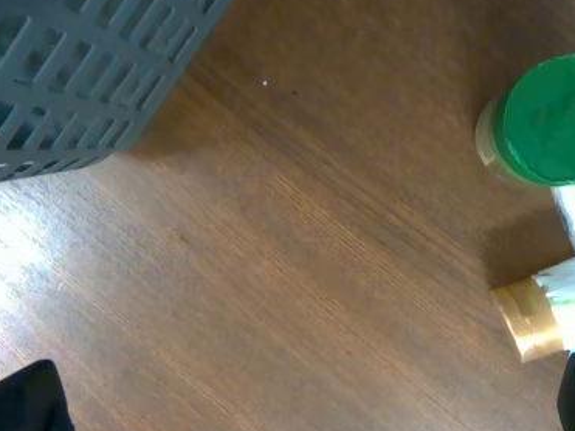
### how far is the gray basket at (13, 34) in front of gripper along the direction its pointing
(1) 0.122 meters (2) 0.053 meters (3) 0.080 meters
(1) 0.122 meters

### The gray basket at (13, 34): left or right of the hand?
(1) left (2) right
(1) left

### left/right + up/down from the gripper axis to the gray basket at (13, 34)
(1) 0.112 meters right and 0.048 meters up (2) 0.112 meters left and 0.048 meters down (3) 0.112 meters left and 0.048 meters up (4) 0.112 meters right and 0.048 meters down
(3) 0.112 meters left and 0.048 meters up

